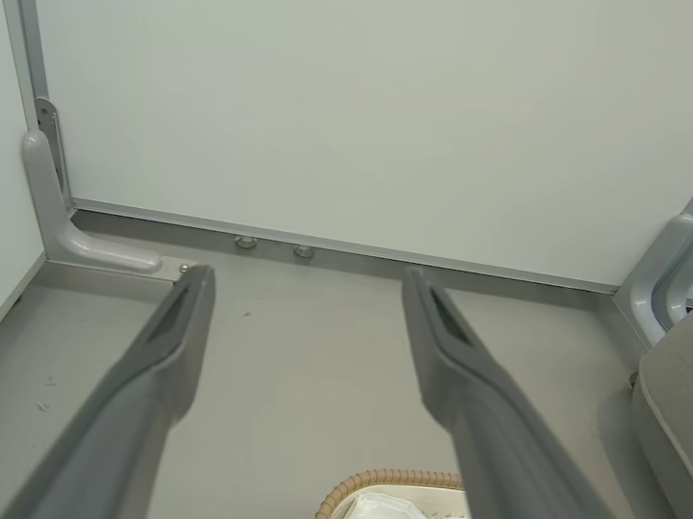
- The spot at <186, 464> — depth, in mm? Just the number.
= 521
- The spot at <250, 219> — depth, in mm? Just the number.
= 770
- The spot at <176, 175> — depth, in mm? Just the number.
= 717
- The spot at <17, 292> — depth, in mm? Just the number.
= 557
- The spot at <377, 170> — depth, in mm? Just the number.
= 730
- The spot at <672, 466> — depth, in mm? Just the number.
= 564
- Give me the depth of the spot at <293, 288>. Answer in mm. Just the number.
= 813
